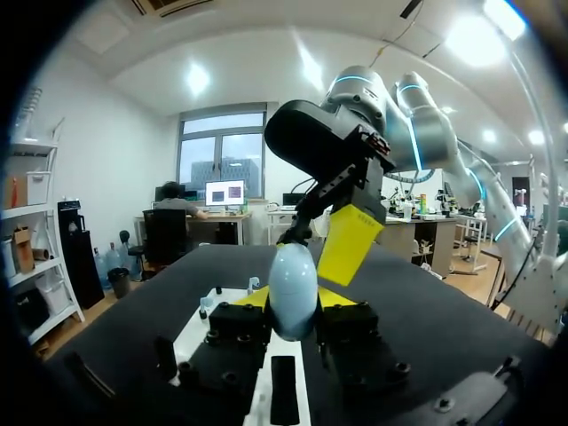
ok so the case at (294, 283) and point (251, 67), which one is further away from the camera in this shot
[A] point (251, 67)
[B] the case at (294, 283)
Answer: A
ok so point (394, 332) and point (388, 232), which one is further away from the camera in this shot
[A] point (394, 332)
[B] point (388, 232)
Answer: B
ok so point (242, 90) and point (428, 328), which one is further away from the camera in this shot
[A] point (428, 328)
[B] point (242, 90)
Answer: B
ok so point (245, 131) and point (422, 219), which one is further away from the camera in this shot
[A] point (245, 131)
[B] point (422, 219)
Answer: A
